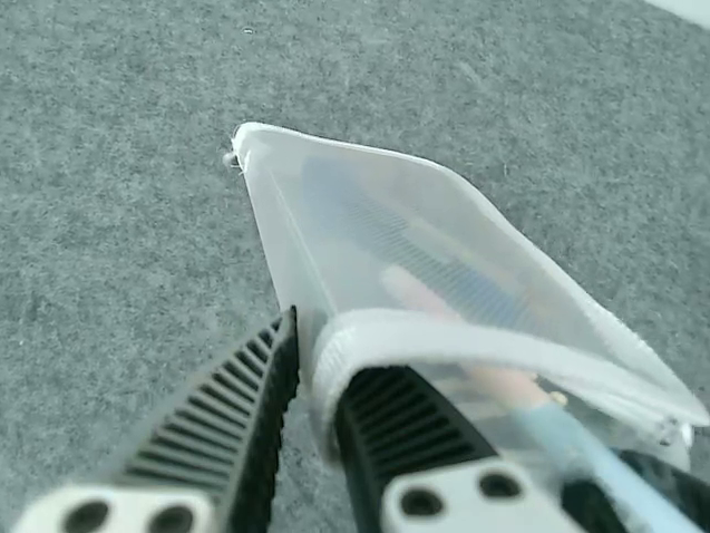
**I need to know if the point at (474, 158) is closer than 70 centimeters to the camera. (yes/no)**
yes

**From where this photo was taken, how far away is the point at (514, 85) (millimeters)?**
304 millimeters

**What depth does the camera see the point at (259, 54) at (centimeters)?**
28.5 centimeters

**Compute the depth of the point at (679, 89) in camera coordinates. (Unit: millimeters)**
319 millimeters

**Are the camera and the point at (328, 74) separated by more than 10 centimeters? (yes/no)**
yes

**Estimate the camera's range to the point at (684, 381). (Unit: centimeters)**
27.6 centimeters

